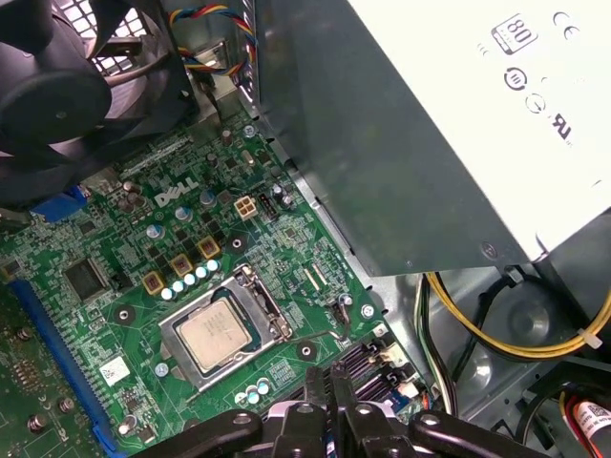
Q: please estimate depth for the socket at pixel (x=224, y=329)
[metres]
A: 0.21 m
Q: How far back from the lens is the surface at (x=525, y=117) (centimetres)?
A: 10 cm
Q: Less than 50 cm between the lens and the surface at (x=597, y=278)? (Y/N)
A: Y
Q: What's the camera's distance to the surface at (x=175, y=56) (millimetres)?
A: 143 mm
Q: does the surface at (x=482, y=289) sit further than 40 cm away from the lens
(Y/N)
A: N
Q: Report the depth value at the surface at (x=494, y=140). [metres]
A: 0.10 m
